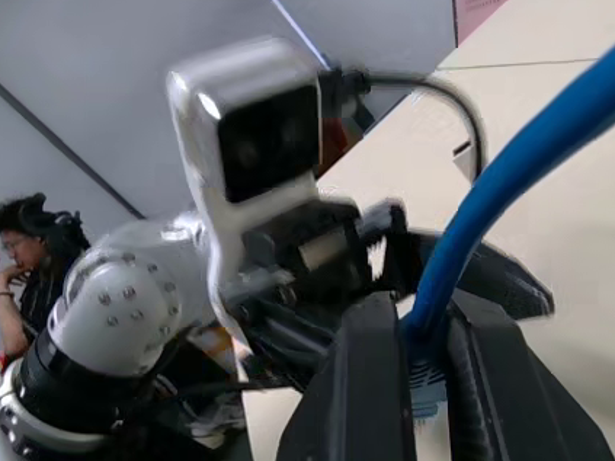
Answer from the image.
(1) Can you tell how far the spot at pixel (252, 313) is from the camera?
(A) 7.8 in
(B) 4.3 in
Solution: (A) 7.8 in
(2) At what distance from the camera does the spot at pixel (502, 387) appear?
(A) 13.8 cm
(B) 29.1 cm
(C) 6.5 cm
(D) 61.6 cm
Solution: (C) 6.5 cm
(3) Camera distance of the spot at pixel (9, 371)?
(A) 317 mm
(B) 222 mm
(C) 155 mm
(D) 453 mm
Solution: (A) 317 mm
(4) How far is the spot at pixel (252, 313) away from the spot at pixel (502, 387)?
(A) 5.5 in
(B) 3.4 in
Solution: (A) 5.5 in
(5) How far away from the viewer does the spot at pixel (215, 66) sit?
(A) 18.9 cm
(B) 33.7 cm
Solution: (A) 18.9 cm
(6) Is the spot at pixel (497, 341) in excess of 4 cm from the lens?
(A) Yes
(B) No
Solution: (A) Yes
